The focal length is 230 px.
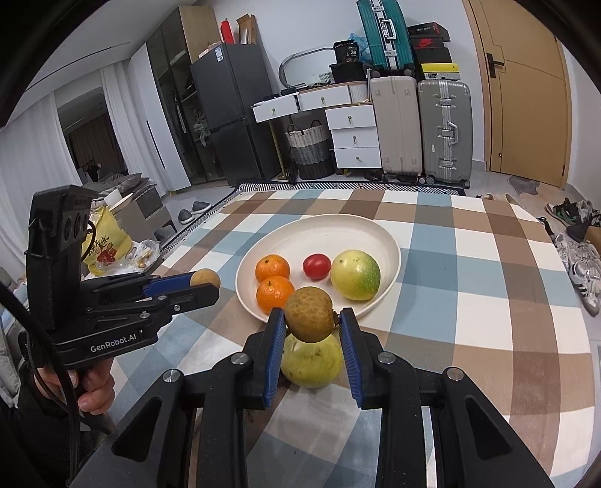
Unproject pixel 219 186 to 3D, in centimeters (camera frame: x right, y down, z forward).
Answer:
(-112.9, -88.9, 253.7)

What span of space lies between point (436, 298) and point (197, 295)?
0.23 metres

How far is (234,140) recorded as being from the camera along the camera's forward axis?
1.92m

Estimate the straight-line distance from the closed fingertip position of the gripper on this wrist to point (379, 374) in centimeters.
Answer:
6.1

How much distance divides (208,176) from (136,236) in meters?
1.82

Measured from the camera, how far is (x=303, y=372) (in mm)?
148

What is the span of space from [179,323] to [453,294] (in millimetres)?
337

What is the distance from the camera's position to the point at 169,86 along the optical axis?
1.77 m

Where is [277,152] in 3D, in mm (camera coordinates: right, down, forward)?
(-323, -990, 1954)

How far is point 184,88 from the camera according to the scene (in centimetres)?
175.7

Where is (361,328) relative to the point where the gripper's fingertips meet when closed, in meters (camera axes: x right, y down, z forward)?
(0.046, 0.030, 0.083)

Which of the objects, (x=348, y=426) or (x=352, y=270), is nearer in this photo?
(x=348, y=426)

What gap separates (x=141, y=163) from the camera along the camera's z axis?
252.9 cm

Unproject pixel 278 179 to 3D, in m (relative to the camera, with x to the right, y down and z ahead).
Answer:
(-0.318, -0.750, 2.069)

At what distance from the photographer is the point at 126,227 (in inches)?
37.33

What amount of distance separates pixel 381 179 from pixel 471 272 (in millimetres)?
1550

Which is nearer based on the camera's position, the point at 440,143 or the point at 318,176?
the point at 440,143

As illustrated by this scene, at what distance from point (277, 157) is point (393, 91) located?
1.27 m

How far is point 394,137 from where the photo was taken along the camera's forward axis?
134.9cm

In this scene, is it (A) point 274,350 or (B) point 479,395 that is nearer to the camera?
(B) point 479,395

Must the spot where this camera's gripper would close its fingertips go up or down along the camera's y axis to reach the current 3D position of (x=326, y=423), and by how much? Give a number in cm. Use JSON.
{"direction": "down", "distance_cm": 9.2}

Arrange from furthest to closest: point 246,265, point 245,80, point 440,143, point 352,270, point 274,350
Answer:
point 245,80 → point 440,143 → point 246,265 → point 352,270 → point 274,350

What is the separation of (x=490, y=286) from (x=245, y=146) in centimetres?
217.8

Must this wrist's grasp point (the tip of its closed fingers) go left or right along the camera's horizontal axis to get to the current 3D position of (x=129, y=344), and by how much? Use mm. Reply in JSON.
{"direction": "left", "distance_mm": 113}

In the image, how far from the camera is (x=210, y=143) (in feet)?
7.16

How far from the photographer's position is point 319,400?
16.4 cm

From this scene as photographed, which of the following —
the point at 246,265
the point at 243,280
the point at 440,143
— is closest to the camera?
the point at 243,280
